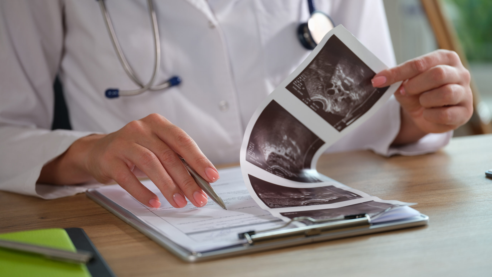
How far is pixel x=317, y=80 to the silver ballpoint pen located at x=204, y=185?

Roughly 8.4 inches.

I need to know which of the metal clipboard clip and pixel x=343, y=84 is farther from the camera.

Pixel x=343, y=84.

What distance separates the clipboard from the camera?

Roughly 17.7 inches.

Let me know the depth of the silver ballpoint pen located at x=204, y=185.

Roughly 21.9 inches.

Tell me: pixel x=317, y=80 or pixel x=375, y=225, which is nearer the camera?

Pixel x=375, y=225.

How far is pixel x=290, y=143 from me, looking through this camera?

Roughly 26.6 inches.

